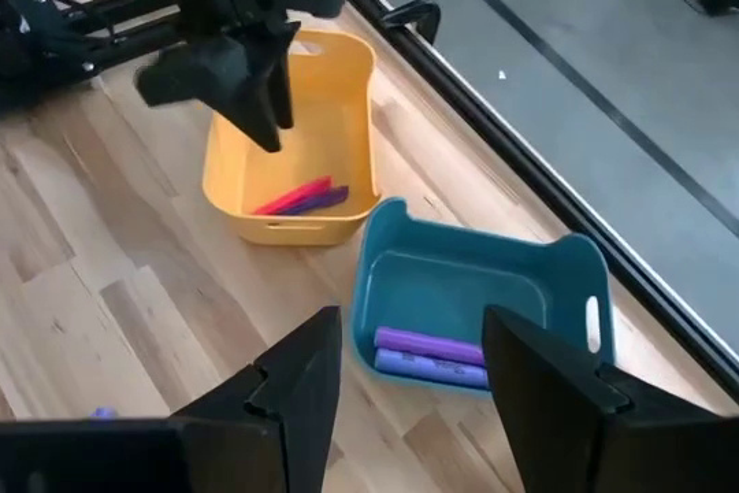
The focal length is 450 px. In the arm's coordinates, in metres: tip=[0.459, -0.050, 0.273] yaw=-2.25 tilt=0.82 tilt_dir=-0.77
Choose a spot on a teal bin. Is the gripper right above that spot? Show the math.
Teal bin: at (438, 269)
Spot straight below the gripper: (357, 421)
Offset right in the picture ≈ 0.074 m
Offset up in the picture ≈ 0.137 m
Picture right, in the arm's axes = (cos(yaw), sin(yaw)) = (cos(-2.25), sin(-2.25)) = (-0.628, -0.778)
Picture up, in the arm's axes = (-sin(yaw), cos(yaw)) = (0.778, -0.628)
Move = offset right · picture right + offset up · picture up = 0.074 · (-0.628, -0.778) + 0.137 · (0.778, -0.628) = (0.060, -0.144) m
Target = tip + move = (0.459, -0.050) + (0.060, -0.144) = (0.519, -0.194) m
Distance to move = √(0.060² + (-0.144)²) = 0.156 m
Lined up (within 0.02 m)? 0.156 ≥ 0.02, so no
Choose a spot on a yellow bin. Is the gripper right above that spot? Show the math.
Yellow bin: at (249, 175)
Spot straight below the gripper: (357, 421)
Offset right in the picture ≈ -0.112 m
Offset up in the picture ≈ 0.223 m
Picture right, in the arm's axes = (cos(yaw), sin(yaw)) = (cos(-2.25), sin(-2.25)) = (-0.628, -0.778)
Picture up, in the arm's axes = (-sin(yaw), cos(yaw)) = (0.778, -0.628)
Move = offset right · picture right + offset up · picture up = -0.112 · (-0.628, -0.778) + 0.223 · (0.778, -0.628) = (0.244, -0.053) m
Target = tip + move = (0.459, -0.050) + (0.244, -0.053) = (0.703, -0.103) m
Distance to move = √(0.244² + (-0.053)²) = 0.250 m
Lined up (within 0.02 m)? 0.250 ≥ 0.02, so no
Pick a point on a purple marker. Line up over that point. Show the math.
Purple marker: at (401, 363)
Spot straight below the gripper: (357, 421)
Offset right in the picture ≈ 0.035 m
Offset up in the picture ≈ 0.045 m
Picture right, in the arm's axes = (cos(yaw), sin(yaw)) = (cos(-2.25), sin(-2.25)) = (-0.628, -0.778)
Picture up, in the arm's axes = (-sin(yaw), cos(yaw)) = (0.778, -0.628)
Move = offset right · picture right + offset up · picture up = 0.035 · (-0.628, -0.778) + 0.045 · (0.778, -0.628) = (0.013, -0.055) m
Target = tip + move = (0.459, -0.050) + (0.013, -0.055) = (0.472, -0.105) m
Distance to move = √(0.013² + (-0.055)²) = 0.057 m
Lined up to begin with (within 0.02 m)? 0.057 ≥ 0.02, so no
